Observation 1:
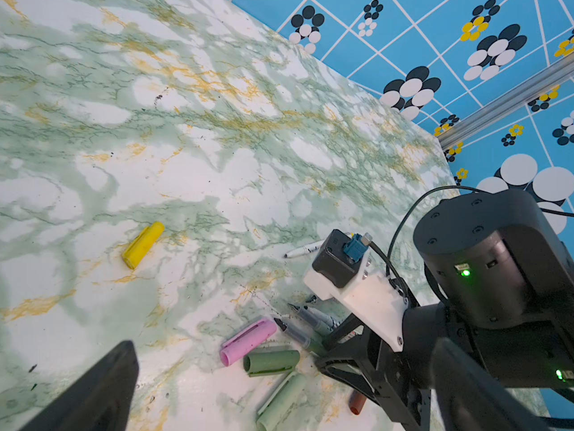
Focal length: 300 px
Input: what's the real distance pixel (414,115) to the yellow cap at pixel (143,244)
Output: I'd say 81.1 cm.
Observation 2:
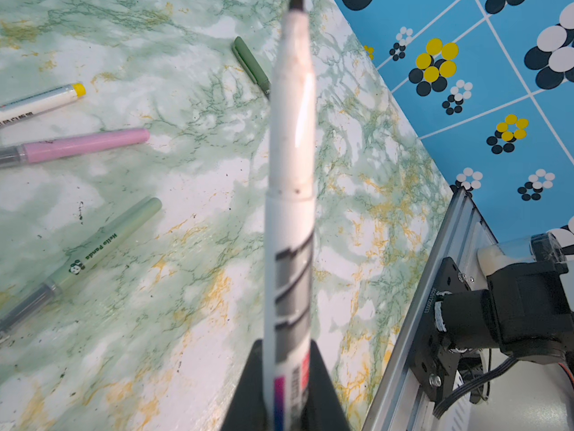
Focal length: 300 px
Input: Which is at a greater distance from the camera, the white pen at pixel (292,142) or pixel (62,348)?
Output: Pixel (62,348) is further.
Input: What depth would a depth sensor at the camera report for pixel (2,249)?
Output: Estimated at 17.0 cm.
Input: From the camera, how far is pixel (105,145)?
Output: It's 21.4 cm away.
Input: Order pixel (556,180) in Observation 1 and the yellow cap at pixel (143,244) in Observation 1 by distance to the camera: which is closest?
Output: Pretty sure it's the yellow cap at pixel (143,244) in Observation 1.
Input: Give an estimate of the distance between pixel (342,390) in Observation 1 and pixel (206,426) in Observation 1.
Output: Somewhere around 15.3 cm.
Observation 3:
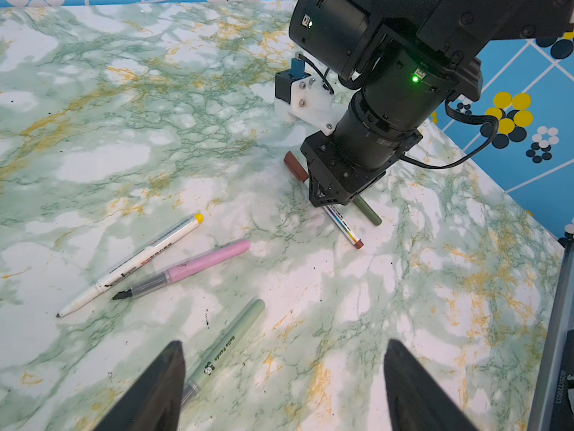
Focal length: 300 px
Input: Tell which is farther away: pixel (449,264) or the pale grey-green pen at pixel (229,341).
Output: Probably pixel (449,264).
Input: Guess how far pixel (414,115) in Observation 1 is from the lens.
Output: The depth is 83.7 cm.
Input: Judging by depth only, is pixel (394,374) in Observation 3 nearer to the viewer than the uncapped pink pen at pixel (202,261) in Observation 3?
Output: Yes.
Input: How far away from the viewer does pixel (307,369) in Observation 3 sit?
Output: Approximately 27.4 cm.
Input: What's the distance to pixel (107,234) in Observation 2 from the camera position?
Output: 19.8 cm or so.
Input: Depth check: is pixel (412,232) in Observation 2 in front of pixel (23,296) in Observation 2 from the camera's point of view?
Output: No.
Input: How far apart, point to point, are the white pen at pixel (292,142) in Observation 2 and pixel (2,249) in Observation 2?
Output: My estimate is 20.4 cm.
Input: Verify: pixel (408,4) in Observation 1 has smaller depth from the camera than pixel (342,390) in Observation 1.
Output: No.
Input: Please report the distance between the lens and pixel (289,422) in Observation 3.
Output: Somewhere near 25.0 cm.
